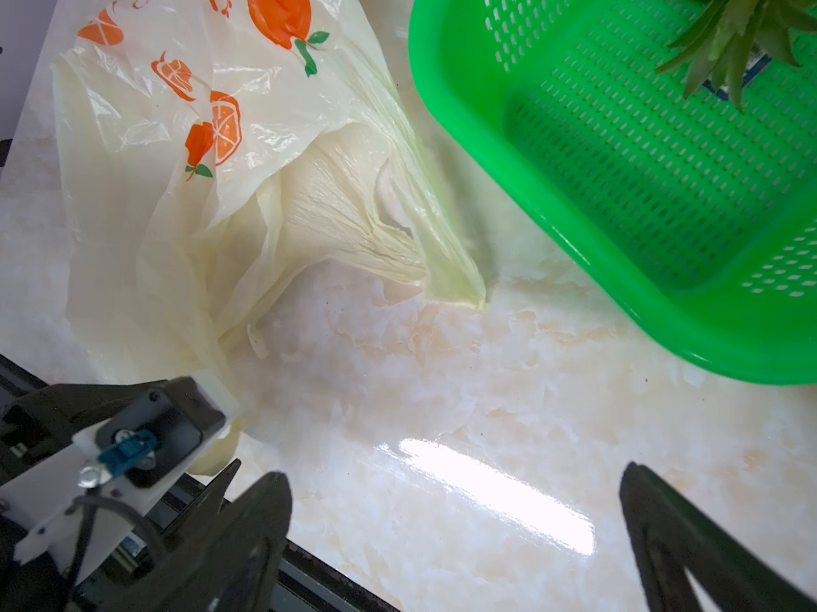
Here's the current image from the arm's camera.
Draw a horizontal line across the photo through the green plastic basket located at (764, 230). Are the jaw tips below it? Yep
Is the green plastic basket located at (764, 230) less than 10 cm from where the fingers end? Nope
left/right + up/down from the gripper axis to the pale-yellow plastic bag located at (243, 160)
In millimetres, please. Left by 161 mm and up by 57 mm
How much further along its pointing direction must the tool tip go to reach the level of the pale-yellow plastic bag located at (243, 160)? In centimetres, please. 20.8 cm
